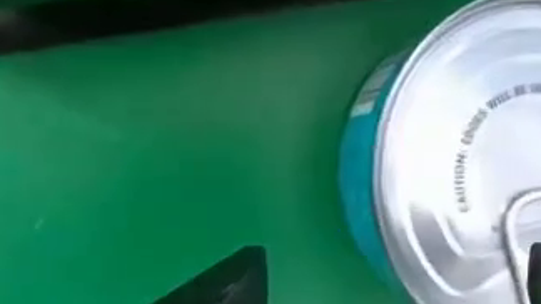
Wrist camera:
> State the lateral offset of the lone blue can near column 526, row 167 with respect to the gripper tips. (Unit: centimeters) Roughly is fine.
3 centimetres to the right
> The lone blue can near column 526, row 167: how far in front of the fingers, along the direction the hand points? (Unit: centimeters) Roughly is fine.
3 centimetres
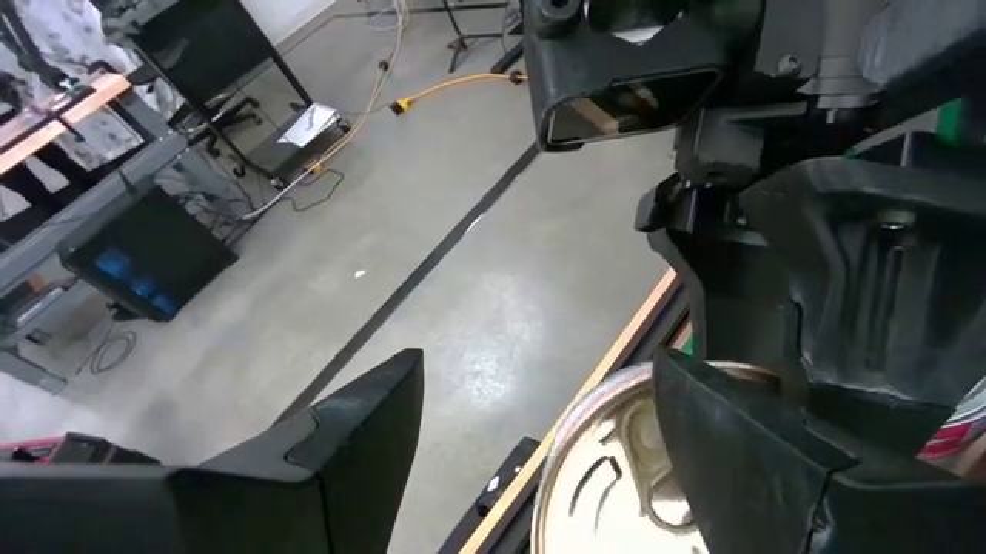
> State the lateral offset of the gold lid near column 617, row 477 with respect to the gripper tips. (Unit: centimeters) Roughly is fine.
3 centimetres to the right
> The gold lid near column 617, row 477: how far in front of the fingers, along the direction the hand points? (Unit: centimeters) Roughly is fine.
3 centimetres
